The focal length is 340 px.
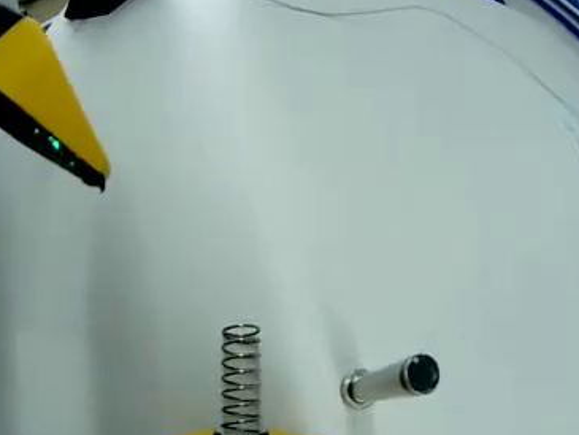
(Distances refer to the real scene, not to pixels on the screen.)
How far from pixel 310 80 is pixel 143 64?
0.133 m

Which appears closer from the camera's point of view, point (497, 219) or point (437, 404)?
point (437, 404)

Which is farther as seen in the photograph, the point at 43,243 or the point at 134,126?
the point at 134,126

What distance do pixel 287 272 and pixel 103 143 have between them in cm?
14.0

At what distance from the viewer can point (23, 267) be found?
136 millimetres

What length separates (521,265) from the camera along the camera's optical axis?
0.554ft

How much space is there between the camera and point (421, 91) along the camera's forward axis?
24.5 centimetres

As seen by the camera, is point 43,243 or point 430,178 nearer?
point 43,243

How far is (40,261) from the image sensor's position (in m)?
0.139

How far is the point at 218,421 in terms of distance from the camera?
11.2 centimetres

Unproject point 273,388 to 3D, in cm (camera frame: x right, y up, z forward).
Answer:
(-0.5, -6.8, 12.2)

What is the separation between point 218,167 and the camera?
0.179m

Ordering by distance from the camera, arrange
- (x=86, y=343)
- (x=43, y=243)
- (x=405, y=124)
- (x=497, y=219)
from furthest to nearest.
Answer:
(x=405, y=124), (x=497, y=219), (x=43, y=243), (x=86, y=343)

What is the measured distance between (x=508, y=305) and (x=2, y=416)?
0.270 metres

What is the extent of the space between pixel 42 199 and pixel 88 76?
130 mm

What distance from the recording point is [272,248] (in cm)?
15.5

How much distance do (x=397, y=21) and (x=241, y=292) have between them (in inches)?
14.04

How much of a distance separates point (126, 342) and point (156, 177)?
9.0cm

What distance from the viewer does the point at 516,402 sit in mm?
125

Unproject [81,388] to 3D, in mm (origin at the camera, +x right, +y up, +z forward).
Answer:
(-89, -71, 110)

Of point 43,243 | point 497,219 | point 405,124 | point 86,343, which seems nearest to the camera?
point 86,343

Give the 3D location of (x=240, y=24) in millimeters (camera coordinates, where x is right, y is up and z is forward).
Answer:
(-39, 186, 280)

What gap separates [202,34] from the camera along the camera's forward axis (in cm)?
26.6
